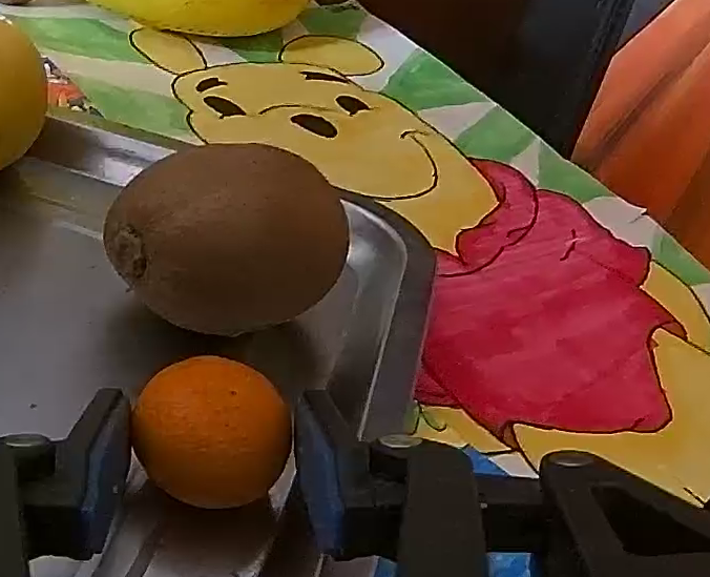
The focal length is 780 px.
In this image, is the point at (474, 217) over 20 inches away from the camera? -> nope
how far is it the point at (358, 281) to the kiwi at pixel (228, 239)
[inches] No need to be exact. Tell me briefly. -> 3 inches
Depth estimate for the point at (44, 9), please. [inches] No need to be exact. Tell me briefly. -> The point at (44, 9) sits about 15 inches away.
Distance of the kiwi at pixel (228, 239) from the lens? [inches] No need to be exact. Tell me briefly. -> Roughly 7 inches from the viewpoint.
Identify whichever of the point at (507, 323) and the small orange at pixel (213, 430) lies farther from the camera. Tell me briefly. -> I think the point at (507, 323).
